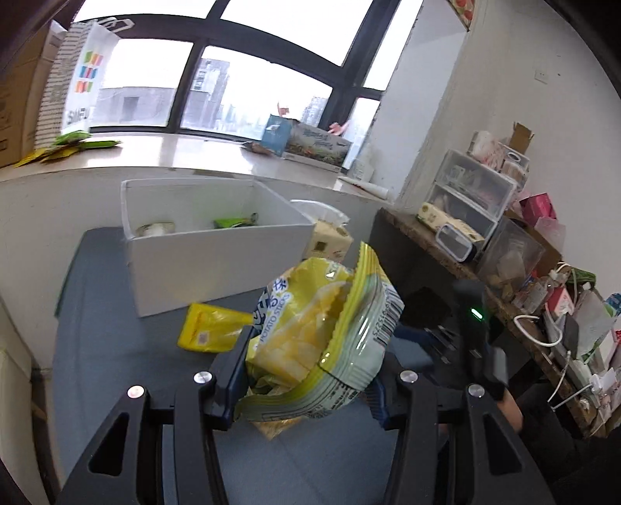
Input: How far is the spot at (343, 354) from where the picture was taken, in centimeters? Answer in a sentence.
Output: The spot at (343, 354) has a depth from the camera of 7.7 centimeters.
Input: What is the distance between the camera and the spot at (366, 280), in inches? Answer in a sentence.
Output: The camera sees the spot at (366, 280) at a depth of 3.5 inches.
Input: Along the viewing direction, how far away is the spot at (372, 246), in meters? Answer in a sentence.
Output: From where the picture was taken, the spot at (372, 246) is about 0.907 meters away.
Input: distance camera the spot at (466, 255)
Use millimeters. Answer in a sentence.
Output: The spot at (466, 255) is at a depth of 568 millimeters.
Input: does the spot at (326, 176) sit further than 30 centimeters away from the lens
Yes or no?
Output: Yes.
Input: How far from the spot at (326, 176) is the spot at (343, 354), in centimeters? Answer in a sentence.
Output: Between the spot at (343, 354) and the spot at (326, 176), the distance is 80.4 centimeters.
